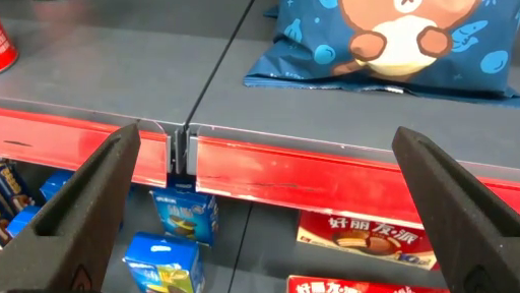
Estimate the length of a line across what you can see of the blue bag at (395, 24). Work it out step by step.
Actual size ≈ 17.2 cm
Endpoints: (278, 15), (515, 34)
Size in pixels = sqrt((515 - 278)^2 + (34 - 15)^2) = 238 px
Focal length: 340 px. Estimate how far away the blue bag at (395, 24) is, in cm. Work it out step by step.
Distance = focal length * actual size / size in pixels = 340 * 17.2 / 238 = 24.6 cm
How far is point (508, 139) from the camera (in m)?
0.229
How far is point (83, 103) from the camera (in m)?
0.261
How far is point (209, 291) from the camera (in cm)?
56.4
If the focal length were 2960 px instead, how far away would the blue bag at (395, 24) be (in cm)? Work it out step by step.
Distance = focal length * actual size / size in pixels = 2960 * 17.2 / 238 = 213.9 cm
